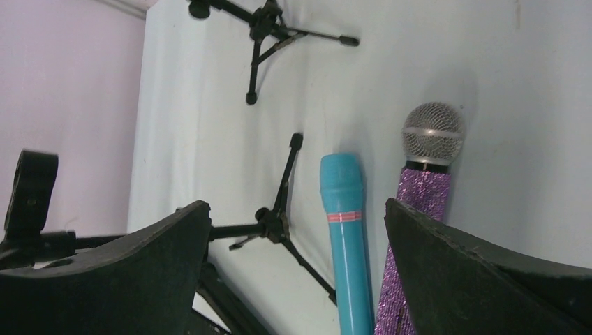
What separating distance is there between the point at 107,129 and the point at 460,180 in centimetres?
88.2

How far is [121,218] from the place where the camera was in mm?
853

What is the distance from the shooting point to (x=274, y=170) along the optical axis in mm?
429

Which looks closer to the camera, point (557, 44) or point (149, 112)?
point (557, 44)

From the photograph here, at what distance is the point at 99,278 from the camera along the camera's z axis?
65 mm

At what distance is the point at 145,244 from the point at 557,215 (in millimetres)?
270

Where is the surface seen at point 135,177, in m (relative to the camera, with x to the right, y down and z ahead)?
(-0.433, 0.024, 0.796)

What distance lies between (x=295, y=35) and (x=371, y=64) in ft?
0.387

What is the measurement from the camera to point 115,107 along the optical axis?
0.838 meters

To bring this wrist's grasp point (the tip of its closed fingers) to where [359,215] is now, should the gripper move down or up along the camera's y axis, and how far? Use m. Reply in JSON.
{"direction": "down", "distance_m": 0.030}

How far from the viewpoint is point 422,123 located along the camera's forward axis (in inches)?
9.64

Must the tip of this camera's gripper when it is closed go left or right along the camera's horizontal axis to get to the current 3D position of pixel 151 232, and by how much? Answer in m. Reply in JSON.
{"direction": "left", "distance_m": 0.047}

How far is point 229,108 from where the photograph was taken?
520 millimetres

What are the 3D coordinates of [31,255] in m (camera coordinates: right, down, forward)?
(-0.180, 0.059, 0.201)

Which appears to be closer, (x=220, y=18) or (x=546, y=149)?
(x=546, y=149)

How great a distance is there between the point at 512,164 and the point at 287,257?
0.899 feet

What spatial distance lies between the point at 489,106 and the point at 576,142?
0.211 ft

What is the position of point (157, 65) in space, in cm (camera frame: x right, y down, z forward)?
(-35.8, -26.3, 75.7)

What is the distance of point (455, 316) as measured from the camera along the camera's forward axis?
0.275 ft

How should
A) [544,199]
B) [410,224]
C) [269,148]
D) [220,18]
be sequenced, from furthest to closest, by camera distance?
[220,18] > [269,148] > [544,199] > [410,224]

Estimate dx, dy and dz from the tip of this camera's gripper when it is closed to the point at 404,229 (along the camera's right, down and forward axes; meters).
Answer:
(0.044, 0.008, -0.028)

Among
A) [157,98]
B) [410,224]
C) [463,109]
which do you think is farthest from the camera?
[157,98]

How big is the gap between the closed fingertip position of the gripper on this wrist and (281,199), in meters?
0.237

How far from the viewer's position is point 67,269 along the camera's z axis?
0.200ft

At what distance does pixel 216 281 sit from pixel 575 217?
0.436 m

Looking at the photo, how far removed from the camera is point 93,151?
0.801 meters
